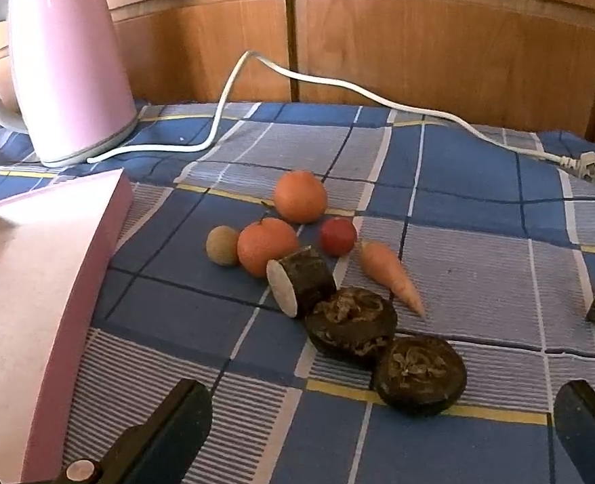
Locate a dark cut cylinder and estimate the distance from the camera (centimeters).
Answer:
[303,279], 23.1 centimeters

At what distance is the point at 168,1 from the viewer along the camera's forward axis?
505 millimetres

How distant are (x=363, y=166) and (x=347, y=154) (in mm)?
28

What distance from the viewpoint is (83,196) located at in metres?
0.354

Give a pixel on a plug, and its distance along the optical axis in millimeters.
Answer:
(591, 164), 324 millimeters

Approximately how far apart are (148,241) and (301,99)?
318 millimetres

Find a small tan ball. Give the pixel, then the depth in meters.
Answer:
(221, 247), 0.278 meters

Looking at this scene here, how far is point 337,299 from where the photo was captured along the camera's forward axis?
217mm

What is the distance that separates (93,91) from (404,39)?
1.213 feet

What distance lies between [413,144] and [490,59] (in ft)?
0.520

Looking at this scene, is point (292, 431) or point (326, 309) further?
point (326, 309)

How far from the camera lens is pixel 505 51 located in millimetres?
406

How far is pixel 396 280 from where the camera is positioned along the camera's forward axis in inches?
9.75

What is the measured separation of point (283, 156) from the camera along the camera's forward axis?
40.2cm

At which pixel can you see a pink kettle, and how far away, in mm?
(51, 63), 385 mm

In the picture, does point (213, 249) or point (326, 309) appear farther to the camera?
point (213, 249)

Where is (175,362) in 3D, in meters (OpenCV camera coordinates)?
(-0.072, 0.066, 0.224)

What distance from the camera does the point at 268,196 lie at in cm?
34.8

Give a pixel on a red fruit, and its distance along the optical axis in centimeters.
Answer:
(337,235), 27.8 centimeters

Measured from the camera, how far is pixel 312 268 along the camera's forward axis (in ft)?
0.771

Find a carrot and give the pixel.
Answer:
[391, 276]

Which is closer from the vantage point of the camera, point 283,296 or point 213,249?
point 283,296

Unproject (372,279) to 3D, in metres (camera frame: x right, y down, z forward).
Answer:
(0.048, 0.024, 0.265)
